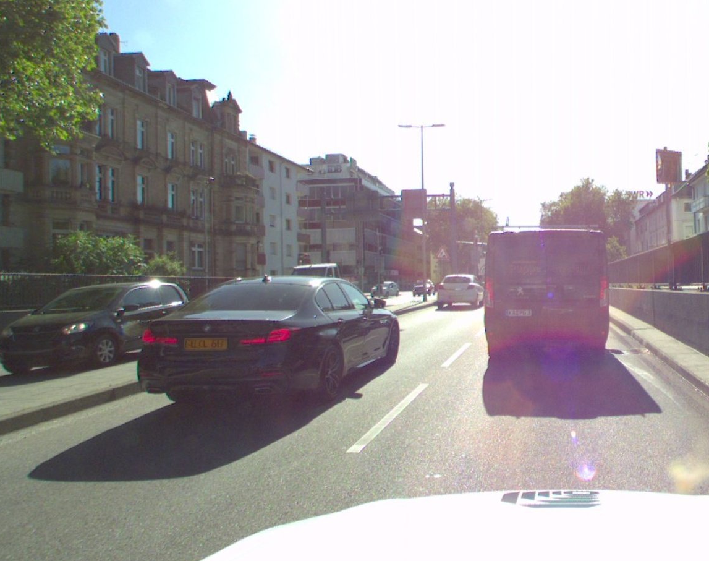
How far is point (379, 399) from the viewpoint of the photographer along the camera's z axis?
24.2 feet

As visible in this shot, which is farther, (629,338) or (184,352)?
(629,338)

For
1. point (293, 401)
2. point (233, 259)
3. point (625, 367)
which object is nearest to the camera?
point (293, 401)

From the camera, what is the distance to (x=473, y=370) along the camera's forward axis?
29.4 ft

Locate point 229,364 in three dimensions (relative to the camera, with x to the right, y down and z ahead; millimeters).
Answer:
(-1037, 755, 6214)

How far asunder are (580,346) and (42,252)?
113 ft

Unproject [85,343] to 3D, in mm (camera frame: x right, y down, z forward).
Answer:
(-4420, 1081, 12654)

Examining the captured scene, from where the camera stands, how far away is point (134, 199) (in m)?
46.4

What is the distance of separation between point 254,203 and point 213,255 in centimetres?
854

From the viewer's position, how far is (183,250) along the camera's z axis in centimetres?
5092

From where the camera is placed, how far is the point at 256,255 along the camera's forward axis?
57.6 metres

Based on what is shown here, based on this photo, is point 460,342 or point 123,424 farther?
point 460,342

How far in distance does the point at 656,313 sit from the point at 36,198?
34.6 m

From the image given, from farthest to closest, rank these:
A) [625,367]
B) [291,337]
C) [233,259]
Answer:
[233,259] > [625,367] > [291,337]

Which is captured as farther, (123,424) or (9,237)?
(9,237)

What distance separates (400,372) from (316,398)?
2429 mm

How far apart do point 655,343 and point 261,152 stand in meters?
57.1

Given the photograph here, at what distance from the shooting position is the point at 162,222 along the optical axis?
48.5m

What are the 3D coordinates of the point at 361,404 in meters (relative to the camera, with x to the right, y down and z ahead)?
(0.16, 1.42, 7.34)

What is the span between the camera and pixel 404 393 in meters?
7.67

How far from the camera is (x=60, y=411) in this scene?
7.62 m

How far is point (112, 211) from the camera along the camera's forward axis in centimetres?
4466

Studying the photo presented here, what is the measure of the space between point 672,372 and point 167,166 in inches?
1837
